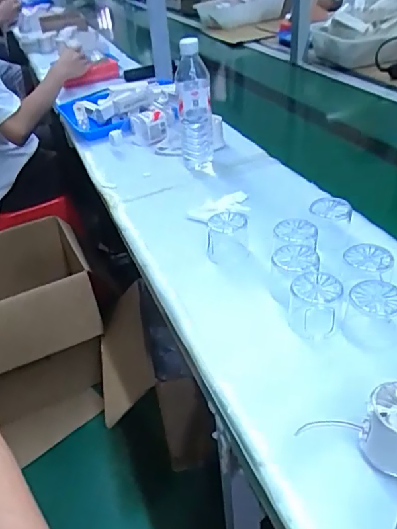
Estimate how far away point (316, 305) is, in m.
0.51
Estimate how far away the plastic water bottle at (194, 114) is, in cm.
87.4
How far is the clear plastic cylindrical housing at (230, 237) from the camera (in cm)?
67.2
